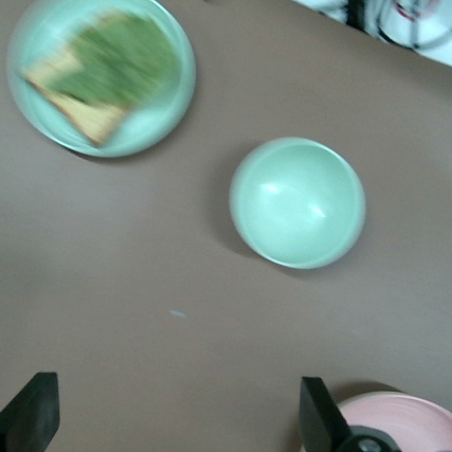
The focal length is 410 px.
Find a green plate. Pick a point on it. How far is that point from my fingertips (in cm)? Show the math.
Where the fingertips would meet: pixel (179, 397), depth ≈ 16.4 cm
Green plate: pixel (69, 7), depth ≈ 47.6 cm
Ahead = object depth - fingertip depth = 47.6 - 16.4 = 31.2 cm
Right of the fingertips ≈ -14.9 cm
Down from the fingertips ≈ -33.7 cm
Distance = √(ahead² + right² + down²) = √(31.2² + (-14.9)² + (-33.7)²) = 48.3 cm
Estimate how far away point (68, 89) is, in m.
0.452
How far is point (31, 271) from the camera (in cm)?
46.9
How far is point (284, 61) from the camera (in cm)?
49.0
